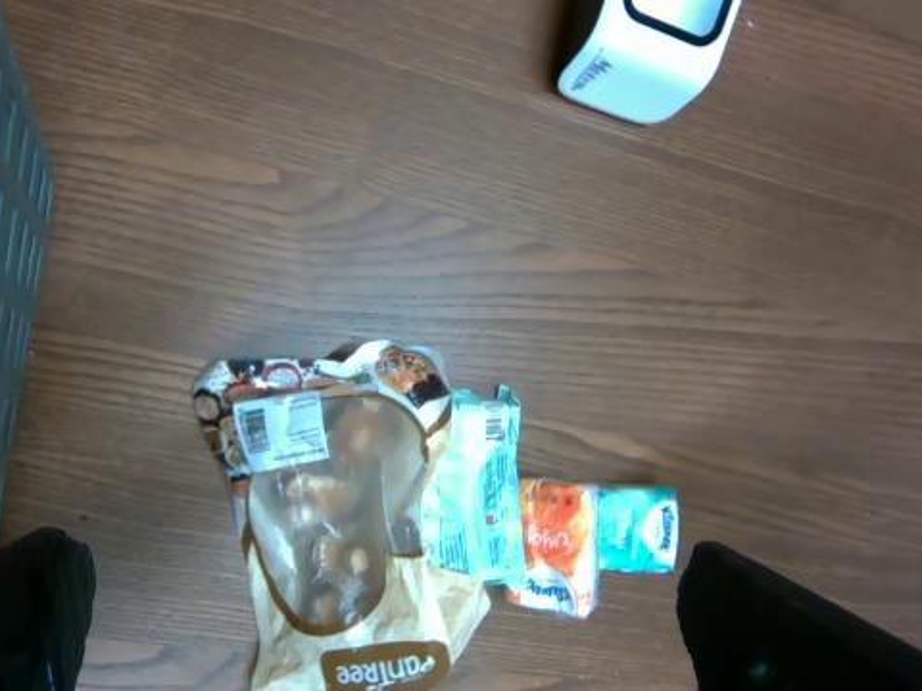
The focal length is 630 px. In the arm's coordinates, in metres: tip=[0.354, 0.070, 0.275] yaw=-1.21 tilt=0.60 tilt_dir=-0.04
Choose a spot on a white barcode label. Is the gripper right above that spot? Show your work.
White barcode label: pixel (283, 434)
Going straight down, the gripper lands at: (256, 450)
Error right in the picture ≈ 0.013 m
Error up in the picture ≈ 0.009 m
Picture right, in the arm's axes = (cos(yaw), sin(yaw)) = (cos(-1.21), sin(-1.21)) = (0.353, -0.936)
Picture up, in the arm's axes = (-sin(yaw), cos(yaw)) = (0.936, 0.353)
Move = error right × picture right + error up × picture up = 0.013 × (0.353, -0.936) + 0.009 × (0.936, 0.353) = (0.013, -0.009) m
Goal = tip + move = (0.354, 0.070) + (0.013, -0.009) = (0.367, 0.061) m
Length of the move = √(0.013² + (-0.009)²) = 0.016 m
Lined up (within 0.02 m)? 0.016 < 0.02, so yes
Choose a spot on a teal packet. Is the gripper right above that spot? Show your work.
Teal packet: pixel (636, 511)
Going straight down, the gripper lands at: (256, 450)
Error right in the picture ≈ 0.241 m
Error up in the picture ≈ -0.041 m
Picture right, in the arm's axes = (cos(yaw), sin(yaw)) = (cos(-1.21), sin(-1.21)) = (0.353, -0.936)
Picture up, in the arm's axes = (-sin(yaw), cos(yaw)) = (0.936, 0.353)
Move = error right × picture right + error up × picture up = 0.241 × (0.353, -0.936) + (-0.041) × (0.936, 0.353) = (0.047, -0.240) m
Goal = tip + move = (0.354, 0.070) + (0.047, -0.240) = (0.401, -0.170) m
Length of the move = √(0.047² + (-0.240)²) = 0.245 m
Lined up (within 0.02 m)? 0.245 ≥ 0.02, so no
